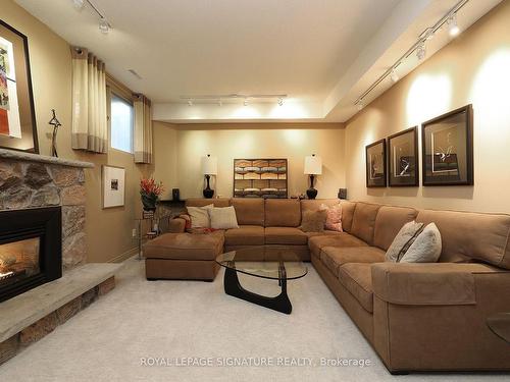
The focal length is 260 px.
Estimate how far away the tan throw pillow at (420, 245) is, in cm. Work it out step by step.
Endpoints: (433, 222), (404, 262)
Physical size ~ 34.6 cm
Size in pixels = sqrt((433 - 404)**2 + (262 - 222)**2) = 49 px
Distance from the camera = focal length * physical size / size in pixels = 260 * 34.6 / 49 = 183.6 cm
